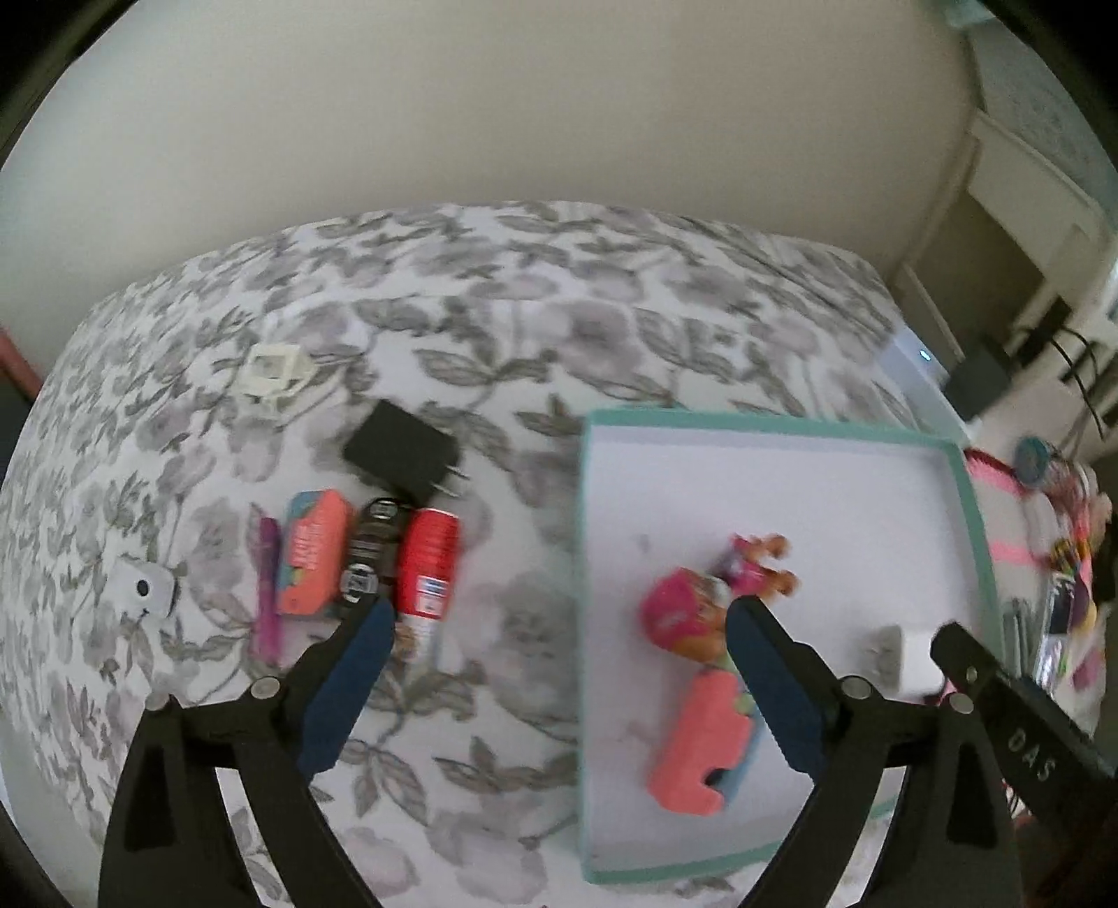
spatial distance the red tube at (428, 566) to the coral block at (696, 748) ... 14.7 cm
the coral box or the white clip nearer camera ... The coral box
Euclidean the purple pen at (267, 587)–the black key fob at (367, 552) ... 7.0 cm
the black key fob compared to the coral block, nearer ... The coral block
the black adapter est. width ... 4.0 cm
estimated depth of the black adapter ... 21.3 cm
